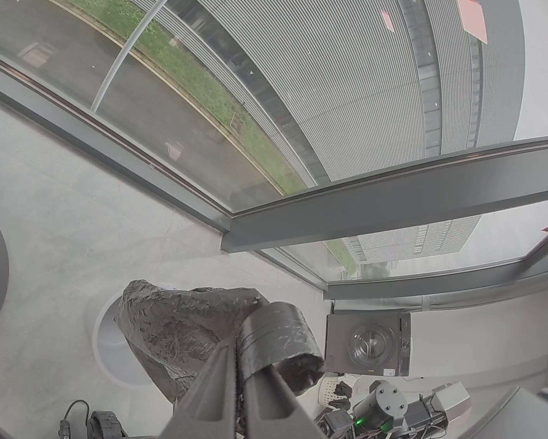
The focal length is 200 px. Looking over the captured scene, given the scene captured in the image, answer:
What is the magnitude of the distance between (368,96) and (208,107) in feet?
1.25

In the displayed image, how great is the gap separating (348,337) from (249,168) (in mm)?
1956

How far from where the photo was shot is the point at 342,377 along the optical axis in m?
1.61

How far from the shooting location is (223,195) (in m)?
0.78

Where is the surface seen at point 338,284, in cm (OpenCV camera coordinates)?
(65.3, 63.1, 195.1)

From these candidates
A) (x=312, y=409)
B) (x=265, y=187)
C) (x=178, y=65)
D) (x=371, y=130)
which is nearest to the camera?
(x=178, y=65)

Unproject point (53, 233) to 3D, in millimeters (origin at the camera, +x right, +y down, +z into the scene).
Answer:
(-549, 22, 325)

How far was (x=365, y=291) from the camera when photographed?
1.80 m

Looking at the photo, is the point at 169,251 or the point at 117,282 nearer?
the point at 117,282

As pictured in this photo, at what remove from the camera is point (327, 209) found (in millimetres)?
679

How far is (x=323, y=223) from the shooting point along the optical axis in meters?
0.67

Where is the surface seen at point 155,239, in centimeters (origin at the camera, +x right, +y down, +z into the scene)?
(-39.2, 6.2, 59.6)

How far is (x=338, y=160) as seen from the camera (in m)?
0.61

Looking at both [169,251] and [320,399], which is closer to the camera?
[169,251]

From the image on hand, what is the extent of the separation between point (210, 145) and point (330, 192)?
42.2 cm

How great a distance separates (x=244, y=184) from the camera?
0.72 metres

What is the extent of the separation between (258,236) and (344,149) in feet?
1.41

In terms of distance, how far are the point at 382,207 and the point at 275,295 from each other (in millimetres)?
836

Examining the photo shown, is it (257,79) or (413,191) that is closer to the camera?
(257,79)

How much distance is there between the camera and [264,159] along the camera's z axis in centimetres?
61.5

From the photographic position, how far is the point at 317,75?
393 mm

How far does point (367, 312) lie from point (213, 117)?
214.4 cm

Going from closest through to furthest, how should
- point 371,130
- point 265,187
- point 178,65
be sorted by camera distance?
point 178,65 < point 371,130 < point 265,187
